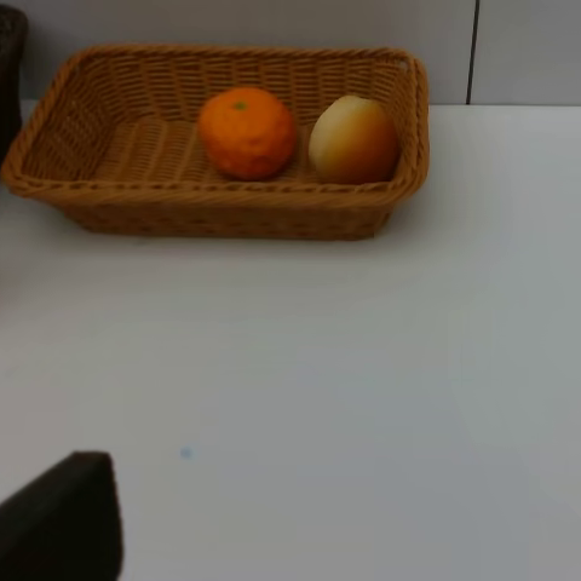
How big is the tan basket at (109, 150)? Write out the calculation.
True size ~ 29.9 cm
Edge pixels: (19, 137), (428, 145)
Size in the image = sqrt((428 - 19)**2 + (145 - 137)**2) = 409 px
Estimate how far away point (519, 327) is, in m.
0.497
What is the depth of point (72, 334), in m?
0.496
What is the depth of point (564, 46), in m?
0.644
